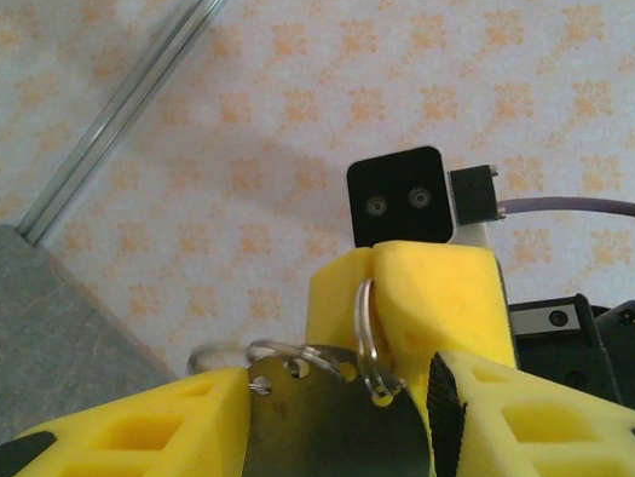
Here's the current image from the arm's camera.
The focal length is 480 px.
- jaw tip to the dark flat key near (328, 430) distance (millimeters): 10
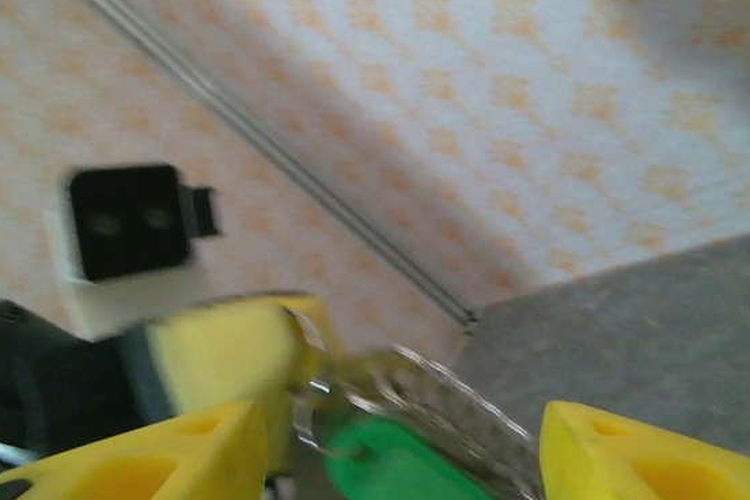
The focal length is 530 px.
- jaw tip to the green tag near (412, 485) distance (millimeters): 44
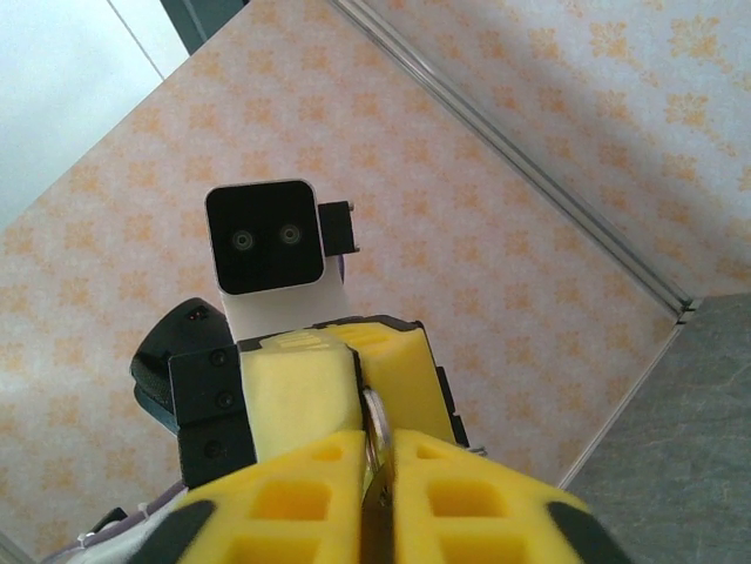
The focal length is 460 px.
- jaw tip to the keys near (376, 436) distance (millimeters): 4
